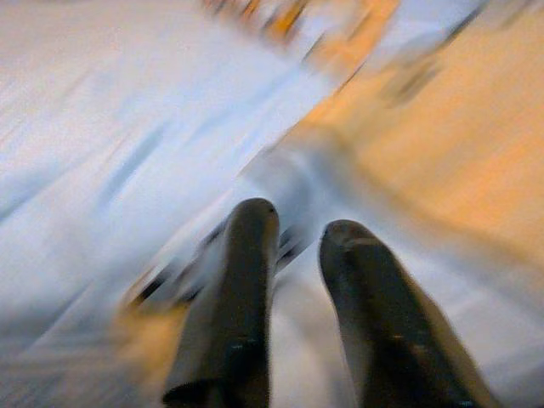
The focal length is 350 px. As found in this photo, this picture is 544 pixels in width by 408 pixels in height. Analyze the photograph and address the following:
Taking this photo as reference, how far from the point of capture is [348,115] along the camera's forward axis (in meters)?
0.224

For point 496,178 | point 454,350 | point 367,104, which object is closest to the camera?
point 454,350

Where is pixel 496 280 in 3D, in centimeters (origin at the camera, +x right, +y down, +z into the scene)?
(10.0, 3.5, 15.3)

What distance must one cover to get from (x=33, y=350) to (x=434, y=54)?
13.23 inches

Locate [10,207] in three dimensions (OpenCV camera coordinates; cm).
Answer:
(-18.9, 0.4, 24.9)

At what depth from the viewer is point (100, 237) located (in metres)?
0.228

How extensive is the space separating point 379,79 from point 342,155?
69 millimetres

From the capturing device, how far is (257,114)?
0.304 metres

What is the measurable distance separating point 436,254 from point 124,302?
7.02 inches

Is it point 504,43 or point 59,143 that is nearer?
point 504,43

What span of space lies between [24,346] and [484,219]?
287mm

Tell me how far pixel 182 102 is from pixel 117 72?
16.1cm

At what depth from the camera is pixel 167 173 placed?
0.252 metres

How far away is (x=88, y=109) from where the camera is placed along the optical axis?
0.347 m

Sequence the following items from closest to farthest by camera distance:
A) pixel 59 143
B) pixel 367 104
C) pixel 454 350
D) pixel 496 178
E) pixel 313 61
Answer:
pixel 454 350 → pixel 496 178 → pixel 367 104 → pixel 59 143 → pixel 313 61

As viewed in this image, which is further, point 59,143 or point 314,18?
point 314,18

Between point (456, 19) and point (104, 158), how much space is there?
0.292 meters

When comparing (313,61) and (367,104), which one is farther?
(313,61)

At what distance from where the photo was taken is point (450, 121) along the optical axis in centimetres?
20.0

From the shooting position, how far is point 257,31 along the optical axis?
511 millimetres

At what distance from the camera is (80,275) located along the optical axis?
0.221m

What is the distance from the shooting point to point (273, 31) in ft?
1.530

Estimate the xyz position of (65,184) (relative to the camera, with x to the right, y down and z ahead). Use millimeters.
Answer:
(-155, -13, 257)
